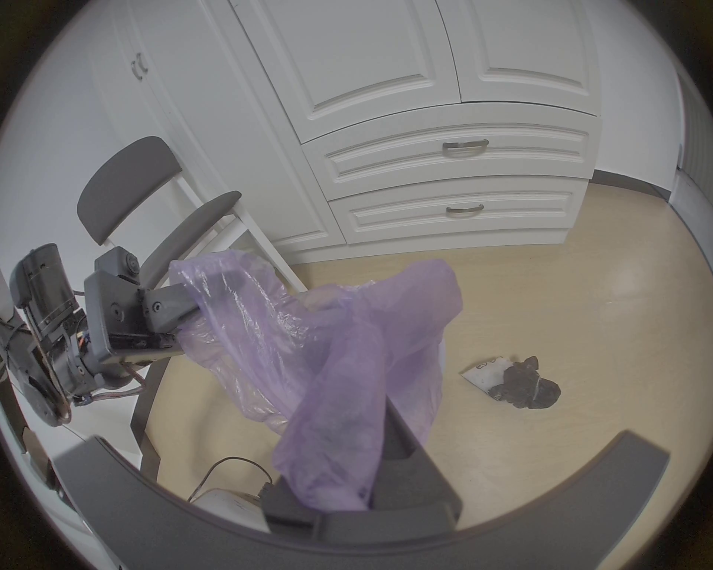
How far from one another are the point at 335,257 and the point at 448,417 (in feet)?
2.160

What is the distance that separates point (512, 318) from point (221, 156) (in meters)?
0.976

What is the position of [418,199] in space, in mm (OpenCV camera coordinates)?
(177, -243, 503)

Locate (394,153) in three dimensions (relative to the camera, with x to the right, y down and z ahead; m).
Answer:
(0.093, -0.320, 0.406)

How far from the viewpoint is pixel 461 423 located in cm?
32.2

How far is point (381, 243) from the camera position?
2.197ft

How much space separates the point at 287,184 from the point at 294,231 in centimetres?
19.3

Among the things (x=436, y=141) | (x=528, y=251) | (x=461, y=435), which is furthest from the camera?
(x=528, y=251)

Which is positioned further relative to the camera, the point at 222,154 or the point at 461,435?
the point at 222,154

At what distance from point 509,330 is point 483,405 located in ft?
0.647

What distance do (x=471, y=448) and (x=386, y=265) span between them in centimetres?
58.3

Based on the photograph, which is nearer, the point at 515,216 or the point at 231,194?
the point at 231,194

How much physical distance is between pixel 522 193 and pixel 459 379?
1.691ft

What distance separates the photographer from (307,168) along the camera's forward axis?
0.482m

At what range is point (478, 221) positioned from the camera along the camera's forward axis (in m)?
0.506

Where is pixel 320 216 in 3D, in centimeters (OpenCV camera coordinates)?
(-11.8, -22.8, 61.4)

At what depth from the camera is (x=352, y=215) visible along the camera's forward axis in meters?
0.592

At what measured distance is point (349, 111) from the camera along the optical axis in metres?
0.347

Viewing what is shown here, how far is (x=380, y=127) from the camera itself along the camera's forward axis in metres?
0.363

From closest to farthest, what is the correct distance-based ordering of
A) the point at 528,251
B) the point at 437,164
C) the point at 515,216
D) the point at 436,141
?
the point at 436,141 < the point at 437,164 < the point at 515,216 < the point at 528,251

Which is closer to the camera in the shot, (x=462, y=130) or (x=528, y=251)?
(x=462, y=130)

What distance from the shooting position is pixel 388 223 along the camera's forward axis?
0.592 metres

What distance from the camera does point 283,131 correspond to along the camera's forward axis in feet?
1.305
